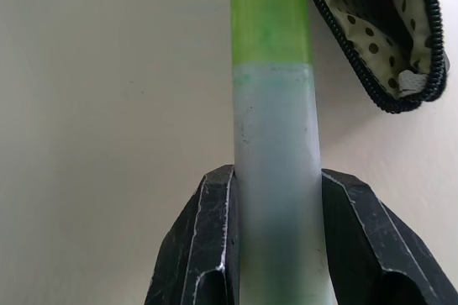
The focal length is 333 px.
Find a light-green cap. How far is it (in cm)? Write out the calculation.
Position in the image: (271, 20)
Endpoints: (231, 18), (308, 16)
Size in pixels = sqrt((308 - 231)**2 + (18 - 16)**2) = 77 px
Real size ~ 2.2 cm
Distance from the camera = focal length * real size / size in pixels = 333 * 2.2 / 77 = 9.5 cm
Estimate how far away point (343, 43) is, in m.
0.138
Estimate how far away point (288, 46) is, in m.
0.092
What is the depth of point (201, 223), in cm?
6.5
